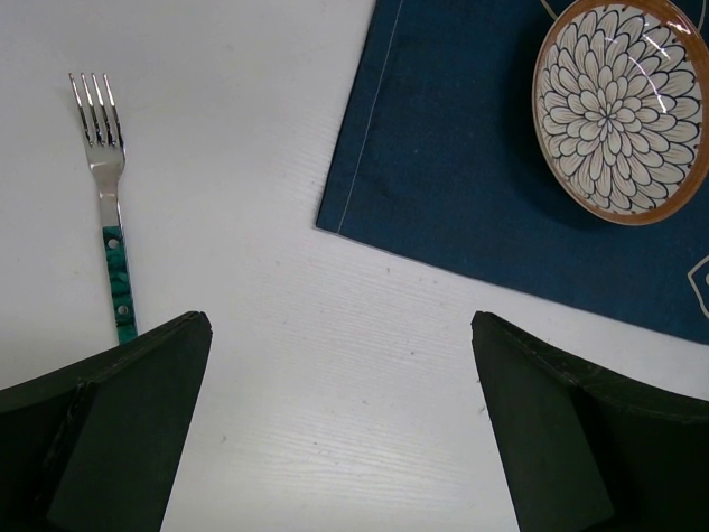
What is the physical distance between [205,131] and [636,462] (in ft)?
1.06

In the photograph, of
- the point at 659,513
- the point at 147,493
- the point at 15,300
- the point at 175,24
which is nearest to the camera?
the point at 659,513

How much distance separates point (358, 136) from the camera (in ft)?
1.14

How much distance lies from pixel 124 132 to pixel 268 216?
114mm

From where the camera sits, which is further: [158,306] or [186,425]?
[158,306]

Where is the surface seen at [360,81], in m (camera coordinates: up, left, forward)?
(0.146, -0.005, 0.348)

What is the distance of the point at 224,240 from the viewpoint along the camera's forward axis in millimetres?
326

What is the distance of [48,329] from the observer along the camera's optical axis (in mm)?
297

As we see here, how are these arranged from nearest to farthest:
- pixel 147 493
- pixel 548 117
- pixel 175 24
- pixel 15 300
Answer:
pixel 147 493 → pixel 15 300 → pixel 175 24 → pixel 548 117

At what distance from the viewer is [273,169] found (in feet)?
1.09

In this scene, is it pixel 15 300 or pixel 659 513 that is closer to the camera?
pixel 659 513

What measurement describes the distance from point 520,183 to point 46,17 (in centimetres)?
37.6

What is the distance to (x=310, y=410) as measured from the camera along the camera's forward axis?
347 mm

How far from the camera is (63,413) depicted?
0.08 meters

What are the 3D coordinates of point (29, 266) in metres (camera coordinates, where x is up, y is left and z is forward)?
(0.000, 0.219, 0.293)

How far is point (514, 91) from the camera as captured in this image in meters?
0.38

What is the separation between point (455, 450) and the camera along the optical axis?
0.38m

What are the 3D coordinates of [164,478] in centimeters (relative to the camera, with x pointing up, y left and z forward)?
(-5.6, 5.1, 11.5)

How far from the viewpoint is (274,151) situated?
1.094 ft

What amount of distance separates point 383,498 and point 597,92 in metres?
0.41

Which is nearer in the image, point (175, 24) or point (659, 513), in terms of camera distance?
point (659, 513)

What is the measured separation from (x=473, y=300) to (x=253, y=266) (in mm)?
189

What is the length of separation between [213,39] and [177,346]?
10.90 inches
